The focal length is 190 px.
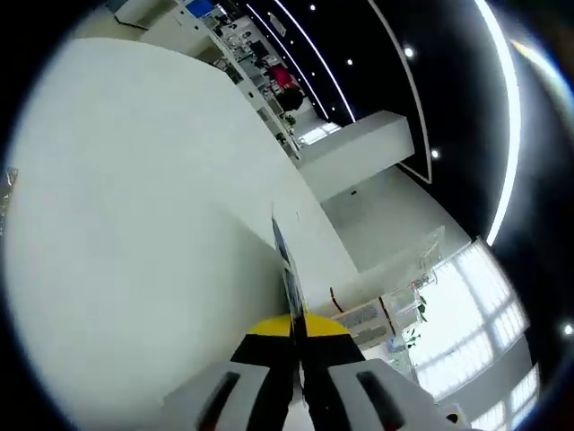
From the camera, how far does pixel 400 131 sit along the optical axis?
229.3cm

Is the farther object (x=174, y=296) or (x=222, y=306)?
(x=222, y=306)

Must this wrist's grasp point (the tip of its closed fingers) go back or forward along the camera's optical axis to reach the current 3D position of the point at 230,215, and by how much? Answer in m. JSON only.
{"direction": "forward", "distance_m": 0.031}

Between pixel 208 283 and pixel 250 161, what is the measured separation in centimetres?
23.2

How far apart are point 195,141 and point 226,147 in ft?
0.23

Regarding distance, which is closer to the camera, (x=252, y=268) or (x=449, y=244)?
(x=252, y=268)

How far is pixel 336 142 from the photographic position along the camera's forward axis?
2.53 meters

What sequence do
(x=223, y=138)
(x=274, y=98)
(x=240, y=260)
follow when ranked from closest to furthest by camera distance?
(x=240, y=260) → (x=223, y=138) → (x=274, y=98)

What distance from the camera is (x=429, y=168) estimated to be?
2.44 meters

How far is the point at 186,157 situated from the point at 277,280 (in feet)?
0.45

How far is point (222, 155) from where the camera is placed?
19.5 cm

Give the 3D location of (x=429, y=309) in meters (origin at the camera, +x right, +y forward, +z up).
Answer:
(1.650, 1.750, -1.011)

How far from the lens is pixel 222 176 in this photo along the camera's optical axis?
17.5 centimetres

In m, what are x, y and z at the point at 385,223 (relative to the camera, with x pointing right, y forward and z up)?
(1.443, 2.814, 0.067)

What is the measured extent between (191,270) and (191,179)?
73mm

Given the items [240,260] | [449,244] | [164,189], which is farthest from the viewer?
[449,244]

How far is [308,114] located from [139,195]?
18.673 feet

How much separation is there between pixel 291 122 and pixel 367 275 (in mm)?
4907

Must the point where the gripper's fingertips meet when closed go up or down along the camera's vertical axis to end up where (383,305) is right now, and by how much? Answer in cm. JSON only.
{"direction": "down", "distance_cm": 2.7}

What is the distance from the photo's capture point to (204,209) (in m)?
0.12

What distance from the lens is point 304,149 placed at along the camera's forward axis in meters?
2.84

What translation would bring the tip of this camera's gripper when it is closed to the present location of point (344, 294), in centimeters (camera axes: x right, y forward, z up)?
(5.5, 6.3, -2.1)

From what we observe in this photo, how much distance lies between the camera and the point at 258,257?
167 millimetres

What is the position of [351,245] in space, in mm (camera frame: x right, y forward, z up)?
(871, 2876, -286)

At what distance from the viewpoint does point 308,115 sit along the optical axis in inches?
187.07

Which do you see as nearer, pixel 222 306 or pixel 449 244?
pixel 222 306

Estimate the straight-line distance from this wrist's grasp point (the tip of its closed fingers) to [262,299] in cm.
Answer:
2.8
